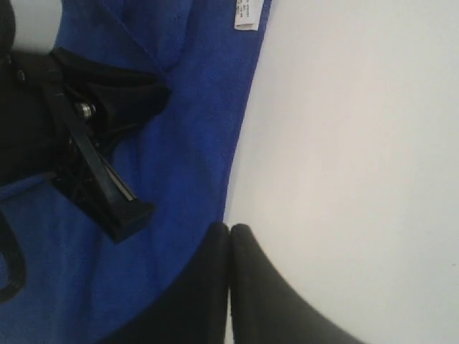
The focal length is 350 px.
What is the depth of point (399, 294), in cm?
19.9
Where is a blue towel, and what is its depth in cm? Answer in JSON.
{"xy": [90, 284], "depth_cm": 25.3}
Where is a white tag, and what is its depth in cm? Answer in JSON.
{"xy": [246, 19], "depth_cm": 25.7}
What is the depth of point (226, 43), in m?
0.258
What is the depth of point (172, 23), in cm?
26.7
